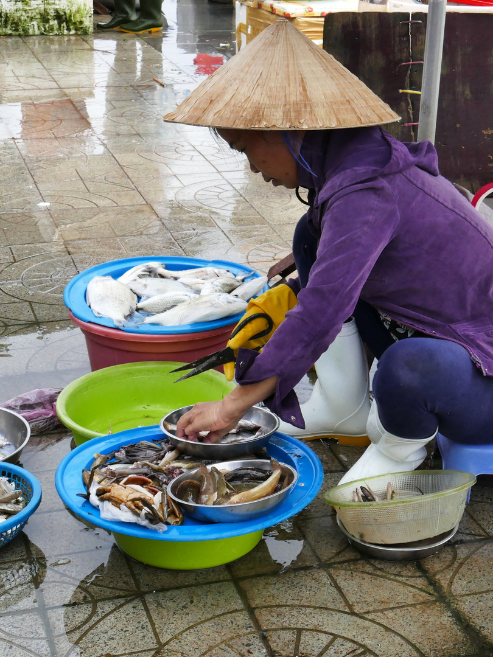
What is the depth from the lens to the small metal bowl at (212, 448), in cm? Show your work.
Opposite edges: (160, 428), (278, 427)
Physical size across the view ≈ 37.3 cm
Size in pixels = √((278 − 160)² + (428 − 427)²) = 118 px
Focal length ≈ 870 px
Distance from the camera = focal length × physical size / size in pixels = 870 × 37.3 / 118 = 275.0 cm
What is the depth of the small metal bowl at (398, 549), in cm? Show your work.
Opposite edges: (336, 521), (456, 532)
Physical size across the view ≈ 37.6 cm
Size in pixels = √((456 − 336)² + (532 − 521)²) = 121 px
Distance from the camera = focal length × physical size / size in pixels = 870 × 37.6 / 121 = 270.3 cm
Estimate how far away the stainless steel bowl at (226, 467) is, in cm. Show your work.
Opposite edges: (169, 494), (299, 476)
Physical size across the view ≈ 37.0 cm
Size in pixels = √((299 − 169)² + (494 − 476)²) = 131 px
Distance from the camera = focal length × physical size / size in pixels = 870 × 37.0 / 131 = 245.7 cm
